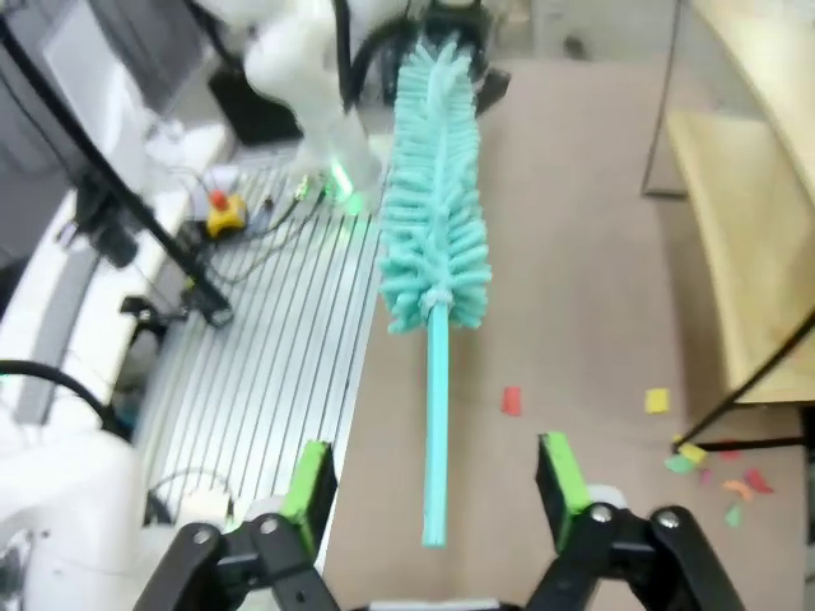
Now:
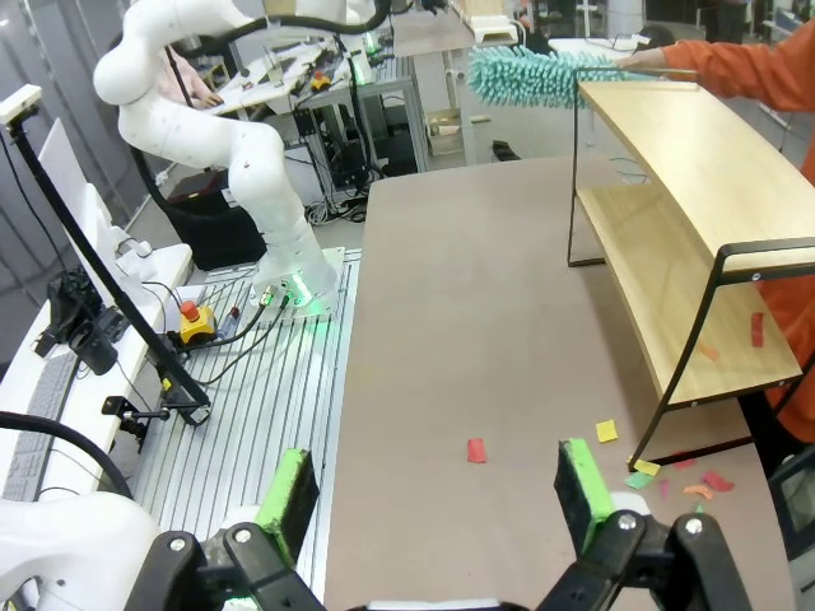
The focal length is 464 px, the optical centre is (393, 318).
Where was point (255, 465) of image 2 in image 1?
[276, 374]
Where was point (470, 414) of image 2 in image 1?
[511, 355]
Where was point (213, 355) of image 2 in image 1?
[242, 249]
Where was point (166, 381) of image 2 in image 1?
[189, 279]
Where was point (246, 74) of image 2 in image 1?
out of view
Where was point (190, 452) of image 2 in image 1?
[210, 356]
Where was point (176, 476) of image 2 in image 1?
[194, 380]
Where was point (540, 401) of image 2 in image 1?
[590, 353]
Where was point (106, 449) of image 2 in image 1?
[122, 352]
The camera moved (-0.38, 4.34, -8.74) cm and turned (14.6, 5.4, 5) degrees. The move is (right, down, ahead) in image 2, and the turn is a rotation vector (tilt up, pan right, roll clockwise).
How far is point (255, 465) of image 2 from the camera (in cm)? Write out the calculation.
In image 1: (276, 374)
Lens distortion: too large to triangulate
Depth by eye ≈ 82.8 cm
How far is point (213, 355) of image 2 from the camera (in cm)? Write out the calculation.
In image 1: (242, 249)
Lens distortion: too large to triangulate
Depth by eye ≈ 107.0 cm
